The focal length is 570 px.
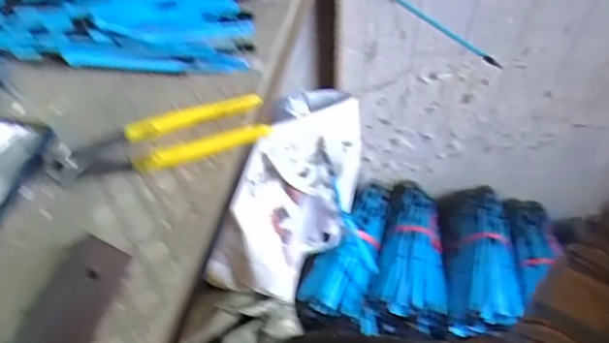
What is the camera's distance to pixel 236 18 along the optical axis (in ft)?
1.74

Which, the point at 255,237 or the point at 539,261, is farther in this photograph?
the point at 539,261

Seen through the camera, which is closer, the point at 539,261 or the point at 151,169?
the point at 151,169

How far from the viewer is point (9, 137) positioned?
0.45 meters

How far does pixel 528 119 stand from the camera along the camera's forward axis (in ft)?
3.08

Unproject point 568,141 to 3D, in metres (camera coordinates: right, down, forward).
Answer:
(0.444, -0.050, 0.957)

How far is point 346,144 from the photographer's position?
882mm

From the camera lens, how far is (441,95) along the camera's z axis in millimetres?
963

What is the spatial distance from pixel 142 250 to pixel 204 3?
0.26 meters

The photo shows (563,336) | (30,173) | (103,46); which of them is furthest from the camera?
(103,46)

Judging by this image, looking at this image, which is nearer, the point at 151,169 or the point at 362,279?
the point at 151,169

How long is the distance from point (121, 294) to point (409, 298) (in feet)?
2.15

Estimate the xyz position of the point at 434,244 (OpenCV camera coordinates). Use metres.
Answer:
(0.235, 0.132, 1.025)

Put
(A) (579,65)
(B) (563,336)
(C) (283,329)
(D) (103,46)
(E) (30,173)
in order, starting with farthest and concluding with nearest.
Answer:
1. (C) (283,329)
2. (A) (579,65)
3. (D) (103,46)
4. (E) (30,173)
5. (B) (563,336)

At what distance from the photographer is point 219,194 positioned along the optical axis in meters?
0.42

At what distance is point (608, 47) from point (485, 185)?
14.78 inches

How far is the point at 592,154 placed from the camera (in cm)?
97.3

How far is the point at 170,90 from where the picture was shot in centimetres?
48.8

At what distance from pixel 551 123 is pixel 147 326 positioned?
788 mm

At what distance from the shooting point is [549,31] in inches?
32.69

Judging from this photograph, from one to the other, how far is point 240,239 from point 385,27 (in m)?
0.39

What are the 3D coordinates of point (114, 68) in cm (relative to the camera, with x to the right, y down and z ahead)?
(-16.4, -9.0, 49.4)

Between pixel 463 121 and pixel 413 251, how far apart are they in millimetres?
245
